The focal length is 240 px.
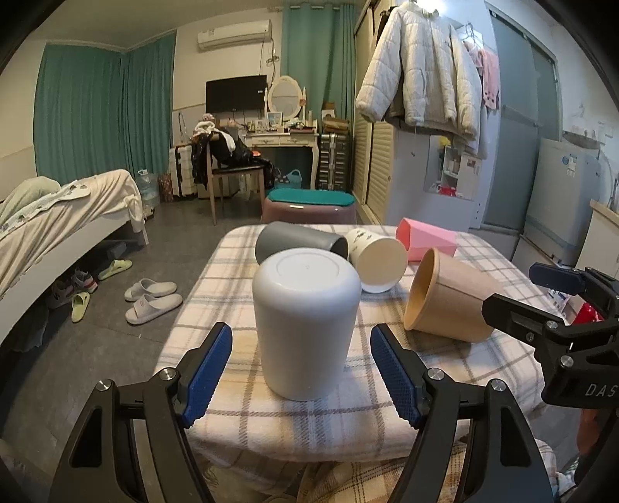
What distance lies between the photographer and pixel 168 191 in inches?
96.39

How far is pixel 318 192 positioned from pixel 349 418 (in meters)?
0.840

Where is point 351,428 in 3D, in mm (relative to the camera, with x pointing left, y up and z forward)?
(-38, -122, 144)

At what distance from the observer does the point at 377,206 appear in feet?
5.479

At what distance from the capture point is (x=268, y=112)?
2222 mm

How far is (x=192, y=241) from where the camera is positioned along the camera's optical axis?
1566mm

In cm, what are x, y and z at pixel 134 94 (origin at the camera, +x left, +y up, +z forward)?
(234.8, 241.4, 207.4)

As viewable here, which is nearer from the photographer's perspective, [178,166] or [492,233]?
[492,233]

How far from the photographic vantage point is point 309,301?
0.404 feet

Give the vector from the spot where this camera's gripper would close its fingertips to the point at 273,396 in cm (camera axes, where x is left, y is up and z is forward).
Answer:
(2.1, -7.0, 3.8)

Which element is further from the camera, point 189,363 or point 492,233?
point 492,233

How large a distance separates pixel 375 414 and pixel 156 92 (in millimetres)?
3699

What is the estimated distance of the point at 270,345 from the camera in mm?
144

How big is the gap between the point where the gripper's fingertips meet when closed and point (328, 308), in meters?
0.020

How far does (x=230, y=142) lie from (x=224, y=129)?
24.3cm

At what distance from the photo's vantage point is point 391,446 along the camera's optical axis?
13.0cm

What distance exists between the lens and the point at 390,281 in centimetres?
28.6

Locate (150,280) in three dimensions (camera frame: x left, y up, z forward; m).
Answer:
(0.773, -0.082, 1.048)

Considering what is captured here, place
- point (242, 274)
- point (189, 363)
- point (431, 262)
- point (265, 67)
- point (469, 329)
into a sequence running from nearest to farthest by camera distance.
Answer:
point (189, 363) < point (469, 329) < point (431, 262) < point (242, 274) < point (265, 67)

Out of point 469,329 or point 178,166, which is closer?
point 469,329

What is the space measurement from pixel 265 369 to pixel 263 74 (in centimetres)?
293.5

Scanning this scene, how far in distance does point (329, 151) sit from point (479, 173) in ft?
4.650

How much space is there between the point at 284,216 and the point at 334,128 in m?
1.776

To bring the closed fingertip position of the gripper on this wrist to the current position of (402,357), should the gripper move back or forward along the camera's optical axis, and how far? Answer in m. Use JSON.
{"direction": "back", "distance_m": 0.050}

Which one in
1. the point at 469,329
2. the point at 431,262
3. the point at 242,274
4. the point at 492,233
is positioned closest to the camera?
the point at 469,329

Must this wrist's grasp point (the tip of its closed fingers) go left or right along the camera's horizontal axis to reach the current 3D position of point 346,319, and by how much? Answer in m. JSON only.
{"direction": "right", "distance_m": 0.027}

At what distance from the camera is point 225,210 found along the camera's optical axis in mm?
2147
